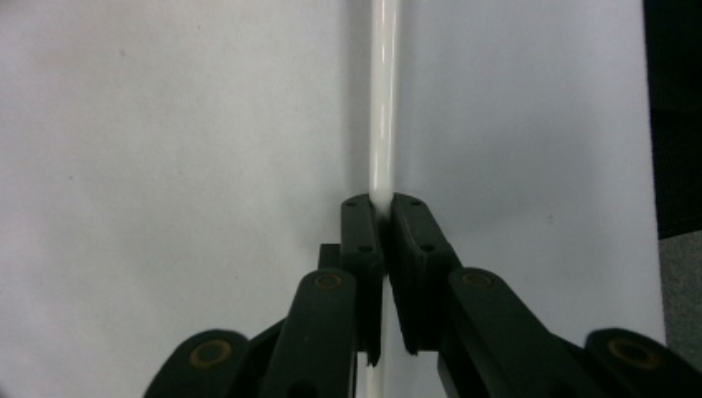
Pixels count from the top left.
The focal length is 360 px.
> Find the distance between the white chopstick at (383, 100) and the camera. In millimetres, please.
103 millimetres
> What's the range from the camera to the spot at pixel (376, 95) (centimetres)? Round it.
10 centimetres
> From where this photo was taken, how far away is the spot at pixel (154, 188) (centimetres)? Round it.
11 centimetres
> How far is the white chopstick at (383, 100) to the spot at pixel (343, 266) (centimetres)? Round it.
5 centimetres
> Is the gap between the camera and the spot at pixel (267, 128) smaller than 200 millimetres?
yes
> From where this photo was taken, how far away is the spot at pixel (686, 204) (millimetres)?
227 millimetres
